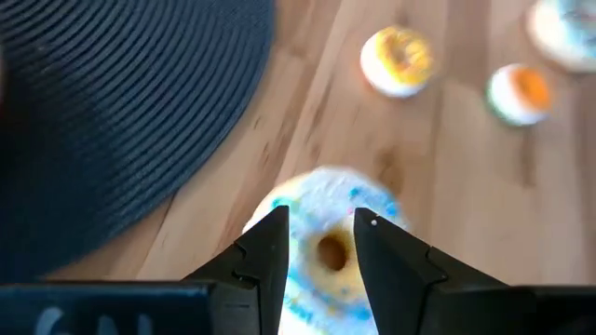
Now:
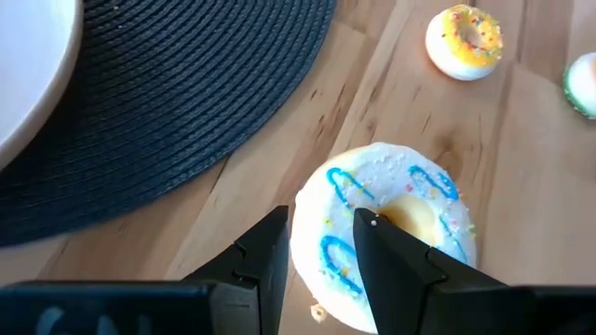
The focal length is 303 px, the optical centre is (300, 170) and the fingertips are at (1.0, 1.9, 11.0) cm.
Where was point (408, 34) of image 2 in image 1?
[345, 57]
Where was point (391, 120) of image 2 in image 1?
[335, 141]
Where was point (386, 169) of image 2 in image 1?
[328, 196]
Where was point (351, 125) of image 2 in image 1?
[296, 149]
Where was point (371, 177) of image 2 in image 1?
[313, 205]
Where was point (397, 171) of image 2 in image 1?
[337, 196]
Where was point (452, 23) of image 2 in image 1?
[384, 46]
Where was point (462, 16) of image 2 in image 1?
[391, 39]
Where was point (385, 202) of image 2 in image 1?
[327, 228]
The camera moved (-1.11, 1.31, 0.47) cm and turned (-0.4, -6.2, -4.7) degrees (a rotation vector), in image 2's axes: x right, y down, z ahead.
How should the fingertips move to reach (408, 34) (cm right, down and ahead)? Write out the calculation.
In image 1: (345, 57)
Lens distortion: small
With the camera's turn undone = (345, 57) rotated by (0.4, 6.2, 4.7) degrees = (389, 57)
Parallax in y = 57 − 34 = 23 px
Pixels from centre = 57 − 170 = -113 px
Depth = (focal length × move down − pixels from centre × move ahead) ÷ parallax = (303 × 1.31 − (-113) × 0.47) ÷ 23 = (396.93 − (-53.11)) ÷ 23 = 450.04 ÷ 23 = 19.6 cm
Right of the camera ≈ 7.1 cm
Down from the camera ≈ -8.9 cm
From the fingertips = (right, down, depth) − fingertips = (7.1, -8.9, 19.6) − (1.0, 1.9, 11.0) = (6.1, -10.8, 8.6) cm
Would the fingertips close on that exact spot? no
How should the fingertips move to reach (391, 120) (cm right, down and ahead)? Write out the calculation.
In image 1: (335, 141)
Lens distortion: small
With the camera's turn undone = (335, 141) rotated by (0.4, 6.2, 4.7) degrees = (371, 143)
Parallax in y = 143 − 120 = 23 px
Pixels from centre = 143 − 170 = -27 px
Depth = (focal length × move down − pixels from centre × move ahead) ÷ parallax = (303 × 1.31 − (-27) × 0.47) ÷ 23 = (396.93 − (-12.69)) ÷ 23 = 409.62 ÷ 23 = 17.8 cm
Right of the camera = (x − centre x) × depth ÷ focal length = (391 − 300) × 17.8 ÷ 303 = 5.3 cm
Down from the camera = (y − centre y) × depth ÷ focal length = (120 − 170) × 17.8 ÷ 303 = -2.9 cm
From the fingertips = (right, down, depth) − fingertips = (5.3, -2.9, 17.8) − (1.0, 1.9, 11.0) = (4.3, -4.8, 6.8) cm
Would the fingertips close on that exact spot? no
